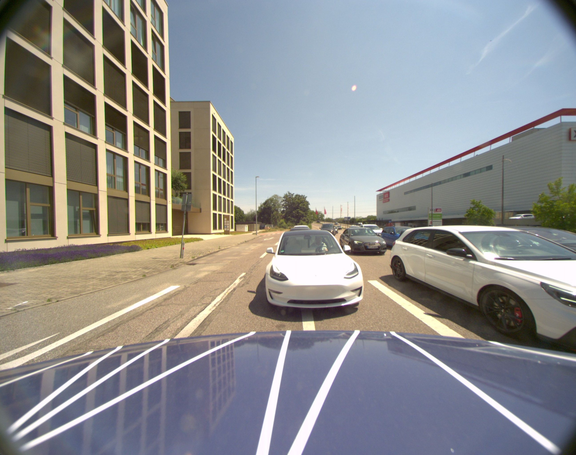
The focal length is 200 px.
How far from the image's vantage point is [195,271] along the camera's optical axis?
8.46 metres

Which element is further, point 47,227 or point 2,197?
point 47,227

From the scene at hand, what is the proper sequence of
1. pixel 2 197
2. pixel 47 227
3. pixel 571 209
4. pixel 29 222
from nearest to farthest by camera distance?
pixel 2 197
pixel 29 222
pixel 47 227
pixel 571 209

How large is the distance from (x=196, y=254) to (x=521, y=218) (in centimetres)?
6256

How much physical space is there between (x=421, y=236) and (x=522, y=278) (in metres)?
2.13

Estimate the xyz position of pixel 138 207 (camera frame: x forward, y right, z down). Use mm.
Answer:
(18525, -13836, -2075)

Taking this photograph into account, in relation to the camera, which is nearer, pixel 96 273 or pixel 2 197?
pixel 96 273

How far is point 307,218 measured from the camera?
78.2 metres

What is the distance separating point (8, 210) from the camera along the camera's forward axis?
408 inches

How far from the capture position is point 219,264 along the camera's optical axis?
32.5 ft

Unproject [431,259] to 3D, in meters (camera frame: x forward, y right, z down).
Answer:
(4.01, 2.82, 0.59)

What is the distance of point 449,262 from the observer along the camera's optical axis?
3387mm

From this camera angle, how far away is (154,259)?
10.9m

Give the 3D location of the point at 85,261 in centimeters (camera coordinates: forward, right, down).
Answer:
(964, -971, 151)

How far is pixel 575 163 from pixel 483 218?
1626 inches

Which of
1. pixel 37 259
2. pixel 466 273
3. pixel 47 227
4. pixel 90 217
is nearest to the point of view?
pixel 466 273

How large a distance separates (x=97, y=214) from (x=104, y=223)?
0.80 m

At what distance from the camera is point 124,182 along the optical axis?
56.7 ft

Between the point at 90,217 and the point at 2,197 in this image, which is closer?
the point at 2,197

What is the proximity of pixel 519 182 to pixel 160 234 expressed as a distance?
300 feet

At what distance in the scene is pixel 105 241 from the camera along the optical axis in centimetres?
1508

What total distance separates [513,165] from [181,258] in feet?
302

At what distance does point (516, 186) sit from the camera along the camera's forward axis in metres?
60.6
